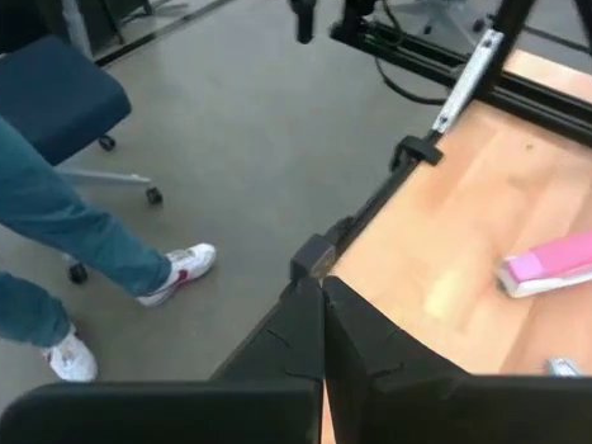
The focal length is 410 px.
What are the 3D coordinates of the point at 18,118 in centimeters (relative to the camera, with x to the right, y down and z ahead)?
(-73.8, -27.5, 106.2)

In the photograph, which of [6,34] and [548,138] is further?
[6,34]

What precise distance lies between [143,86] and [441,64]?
1723 millimetres

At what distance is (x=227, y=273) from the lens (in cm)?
141.2

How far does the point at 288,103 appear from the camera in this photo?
1.963m

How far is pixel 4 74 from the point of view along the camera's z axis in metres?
1.169

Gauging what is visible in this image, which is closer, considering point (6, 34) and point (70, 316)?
point (70, 316)

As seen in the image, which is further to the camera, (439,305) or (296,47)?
(296,47)

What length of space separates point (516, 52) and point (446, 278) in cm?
50.0

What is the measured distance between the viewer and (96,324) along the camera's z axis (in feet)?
4.245

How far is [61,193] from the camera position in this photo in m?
0.837

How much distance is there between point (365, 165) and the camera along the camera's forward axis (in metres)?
1.735

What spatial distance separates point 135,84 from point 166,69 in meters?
0.189

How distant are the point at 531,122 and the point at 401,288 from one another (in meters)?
0.374

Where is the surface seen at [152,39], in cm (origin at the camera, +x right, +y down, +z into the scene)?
(-80.6, -102.2, 228.3)

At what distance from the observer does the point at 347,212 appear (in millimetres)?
1579

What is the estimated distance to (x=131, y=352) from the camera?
124.4 centimetres

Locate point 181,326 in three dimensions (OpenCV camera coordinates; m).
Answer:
(-0.365, 0.334, 1.296)

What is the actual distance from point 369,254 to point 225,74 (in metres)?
1.851

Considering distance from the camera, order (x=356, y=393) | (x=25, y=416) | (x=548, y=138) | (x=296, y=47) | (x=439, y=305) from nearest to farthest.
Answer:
(x=25, y=416)
(x=356, y=393)
(x=439, y=305)
(x=548, y=138)
(x=296, y=47)

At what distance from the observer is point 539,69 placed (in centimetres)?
70.3

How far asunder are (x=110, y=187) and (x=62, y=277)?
0.417 m

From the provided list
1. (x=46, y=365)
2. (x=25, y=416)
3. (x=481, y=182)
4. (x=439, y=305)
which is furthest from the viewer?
(x=46, y=365)
